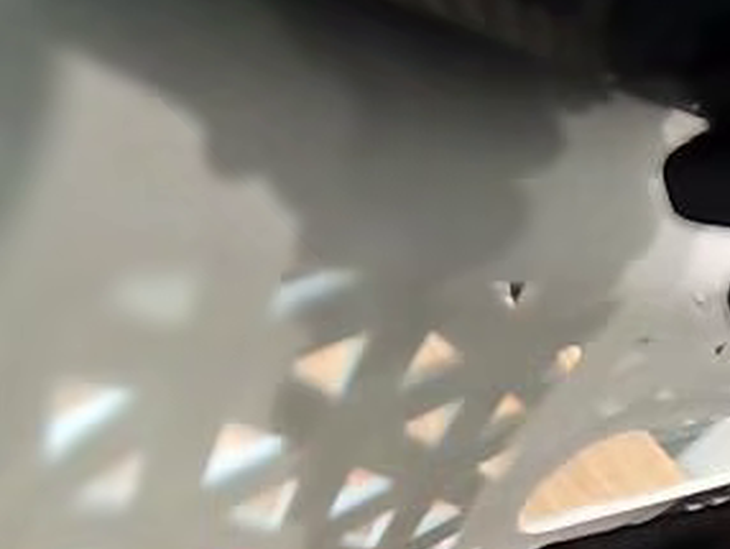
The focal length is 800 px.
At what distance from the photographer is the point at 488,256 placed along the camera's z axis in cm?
9.9

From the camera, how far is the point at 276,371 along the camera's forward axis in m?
0.10

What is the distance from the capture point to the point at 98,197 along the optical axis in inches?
3.14

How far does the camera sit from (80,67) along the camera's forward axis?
7.5cm

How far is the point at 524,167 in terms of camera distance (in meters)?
0.10

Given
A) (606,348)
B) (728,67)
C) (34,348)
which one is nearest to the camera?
(728,67)

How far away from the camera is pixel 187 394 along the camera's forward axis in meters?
0.09

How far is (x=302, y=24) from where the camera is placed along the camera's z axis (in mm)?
80

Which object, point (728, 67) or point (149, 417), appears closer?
point (728, 67)

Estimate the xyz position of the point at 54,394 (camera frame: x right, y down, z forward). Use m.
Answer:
(-0.031, 0.013, 0.087)

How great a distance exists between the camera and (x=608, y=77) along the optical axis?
0.08 m

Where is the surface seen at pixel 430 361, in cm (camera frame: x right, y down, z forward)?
(0.8, 1.1, 10.3)

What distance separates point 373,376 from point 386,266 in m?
0.01

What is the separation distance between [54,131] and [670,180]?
53mm

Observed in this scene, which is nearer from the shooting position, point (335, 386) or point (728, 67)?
point (728, 67)

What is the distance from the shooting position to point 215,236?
0.09 m

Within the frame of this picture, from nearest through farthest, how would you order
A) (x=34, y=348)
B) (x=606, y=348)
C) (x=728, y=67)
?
1. (x=728, y=67)
2. (x=34, y=348)
3. (x=606, y=348)

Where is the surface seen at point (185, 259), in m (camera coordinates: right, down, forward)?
(-0.017, -0.001, 0.085)

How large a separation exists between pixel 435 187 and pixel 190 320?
30mm

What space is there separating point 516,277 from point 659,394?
0.05 m

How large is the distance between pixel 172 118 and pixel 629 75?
40 mm

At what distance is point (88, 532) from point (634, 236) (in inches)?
3.07
